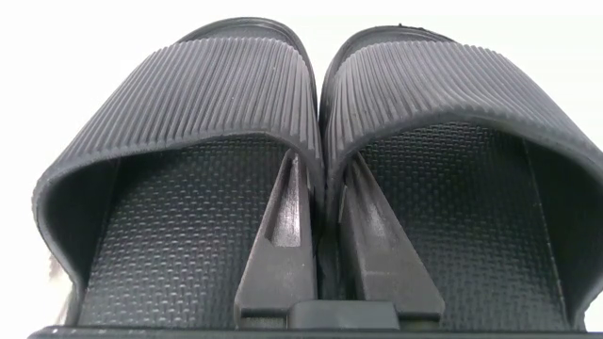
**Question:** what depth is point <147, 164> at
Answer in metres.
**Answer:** 0.117 metres

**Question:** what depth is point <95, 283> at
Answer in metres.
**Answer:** 0.097 metres

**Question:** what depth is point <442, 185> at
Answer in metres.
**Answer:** 0.111 metres

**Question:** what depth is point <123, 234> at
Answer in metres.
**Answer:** 0.104 metres

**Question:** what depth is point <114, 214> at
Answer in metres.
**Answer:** 0.108 metres

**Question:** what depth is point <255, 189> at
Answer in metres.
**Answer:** 0.110 metres

